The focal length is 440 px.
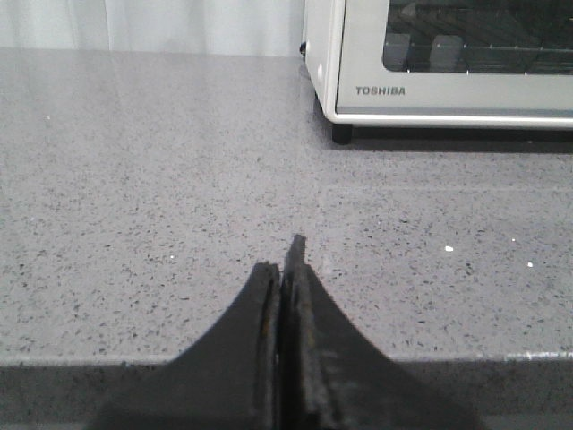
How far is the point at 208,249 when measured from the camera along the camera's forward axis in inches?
9.85

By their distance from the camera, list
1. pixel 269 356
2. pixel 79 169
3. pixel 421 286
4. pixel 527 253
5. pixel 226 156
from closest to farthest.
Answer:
pixel 269 356 < pixel 421 286 < pixel 527 253 < pixel 79 169 < pixel 226 156

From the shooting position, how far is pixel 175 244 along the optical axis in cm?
25.3

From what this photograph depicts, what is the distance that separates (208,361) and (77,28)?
765mm

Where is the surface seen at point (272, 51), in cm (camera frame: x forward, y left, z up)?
(72.9, 2.4, 23.8)

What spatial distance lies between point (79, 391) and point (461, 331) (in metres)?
0.169

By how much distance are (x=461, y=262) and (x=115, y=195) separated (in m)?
0.225

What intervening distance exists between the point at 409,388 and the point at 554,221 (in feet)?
0.897

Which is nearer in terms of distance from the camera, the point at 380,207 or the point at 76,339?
the point at 76,339

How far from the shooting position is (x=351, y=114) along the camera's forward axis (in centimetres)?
36.2

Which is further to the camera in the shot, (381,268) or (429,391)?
(381,268)

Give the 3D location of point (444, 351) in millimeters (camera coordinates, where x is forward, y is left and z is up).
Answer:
(192, -68, -68)

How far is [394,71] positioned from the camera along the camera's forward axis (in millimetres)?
354

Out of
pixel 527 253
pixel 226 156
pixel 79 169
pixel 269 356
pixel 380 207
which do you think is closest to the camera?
pixel 269 356

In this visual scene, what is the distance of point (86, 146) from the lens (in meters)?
0.375

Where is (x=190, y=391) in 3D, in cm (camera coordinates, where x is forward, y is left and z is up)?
(6.1, 1.3, -2.7)

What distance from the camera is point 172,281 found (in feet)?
0.740

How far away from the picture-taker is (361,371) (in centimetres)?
6.8

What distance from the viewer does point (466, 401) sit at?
19.8cm

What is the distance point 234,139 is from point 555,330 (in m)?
0.285

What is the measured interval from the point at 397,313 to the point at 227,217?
0.123 m

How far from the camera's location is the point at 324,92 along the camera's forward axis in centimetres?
37.6

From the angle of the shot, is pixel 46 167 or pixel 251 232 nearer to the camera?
pixel 251 232
